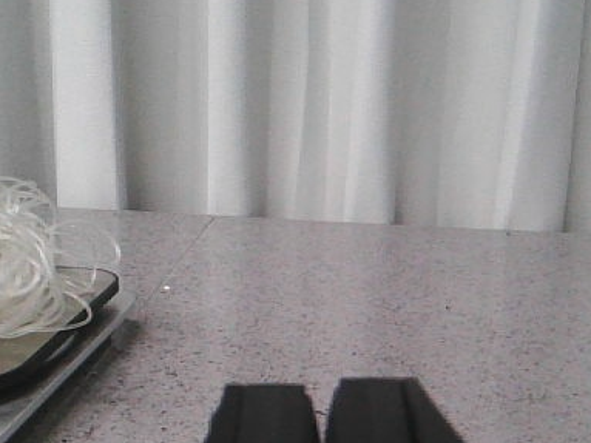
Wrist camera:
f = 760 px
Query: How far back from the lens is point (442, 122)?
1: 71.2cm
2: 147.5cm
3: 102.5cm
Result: 1: 71.2cm
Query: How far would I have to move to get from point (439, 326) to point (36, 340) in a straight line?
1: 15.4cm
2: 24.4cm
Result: 2: 24.4cm
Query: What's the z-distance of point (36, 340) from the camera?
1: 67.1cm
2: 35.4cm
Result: 2: 35.4cm
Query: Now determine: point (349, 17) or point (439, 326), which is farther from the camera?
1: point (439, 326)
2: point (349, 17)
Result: 2: point (349, 17)
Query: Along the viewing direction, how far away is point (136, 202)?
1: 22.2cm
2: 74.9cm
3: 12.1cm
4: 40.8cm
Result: 2: 74.9cm
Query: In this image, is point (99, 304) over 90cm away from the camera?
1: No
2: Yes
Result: 1: No
